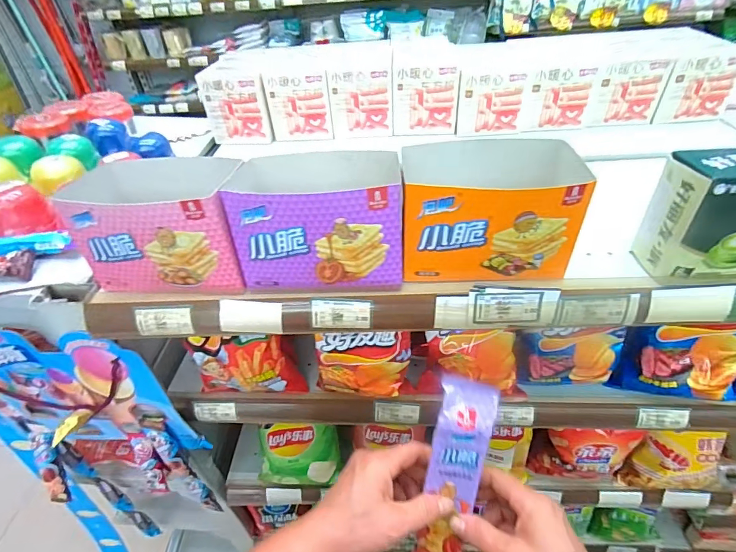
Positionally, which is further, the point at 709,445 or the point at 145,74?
the point at 145,74

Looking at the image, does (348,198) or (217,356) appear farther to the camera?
(217,356)

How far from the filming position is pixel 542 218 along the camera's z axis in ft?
1.119

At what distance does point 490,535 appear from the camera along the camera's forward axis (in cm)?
30.7

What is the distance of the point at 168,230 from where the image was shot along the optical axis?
357 millimetres

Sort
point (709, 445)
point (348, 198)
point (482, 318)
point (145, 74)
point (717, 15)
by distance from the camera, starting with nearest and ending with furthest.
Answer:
1. point (348, 198)
2. point (482, 318)
3. point (709, 445)
4. point (717, 15)
5. point (145, 74)

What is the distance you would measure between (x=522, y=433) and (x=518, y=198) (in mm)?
451

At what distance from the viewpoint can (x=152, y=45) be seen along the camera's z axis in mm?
1742

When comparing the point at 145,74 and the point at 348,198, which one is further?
the point at 145,74

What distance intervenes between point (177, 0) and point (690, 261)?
1.981 metres

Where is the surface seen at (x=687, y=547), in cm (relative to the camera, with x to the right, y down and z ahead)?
(72.6, 61.7, 90.3)

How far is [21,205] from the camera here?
0.484 metres

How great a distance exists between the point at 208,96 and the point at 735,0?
1938 mm

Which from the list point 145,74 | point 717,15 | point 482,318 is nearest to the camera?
point 482,318

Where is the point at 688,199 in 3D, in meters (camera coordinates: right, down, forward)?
(0.275, -0.065, 0.340)

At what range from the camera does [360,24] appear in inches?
64.41

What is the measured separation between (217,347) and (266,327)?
0.115 meters

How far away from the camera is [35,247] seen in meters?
0.459

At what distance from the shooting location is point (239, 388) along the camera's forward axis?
51.6 cm

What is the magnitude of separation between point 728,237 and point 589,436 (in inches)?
14.45

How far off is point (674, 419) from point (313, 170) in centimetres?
54.4

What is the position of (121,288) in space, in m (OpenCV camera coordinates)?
(-0.265, 0.013, 0.418)

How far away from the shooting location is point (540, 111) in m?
0.666
